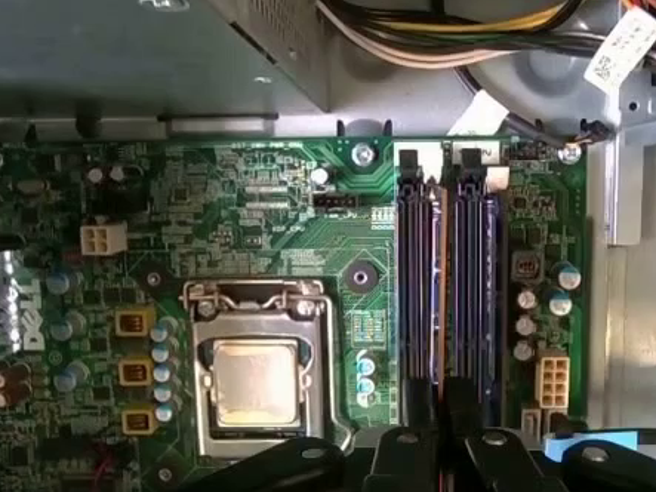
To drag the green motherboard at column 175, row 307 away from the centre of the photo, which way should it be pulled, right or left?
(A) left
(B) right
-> A
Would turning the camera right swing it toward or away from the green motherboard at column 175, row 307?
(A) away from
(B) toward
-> A
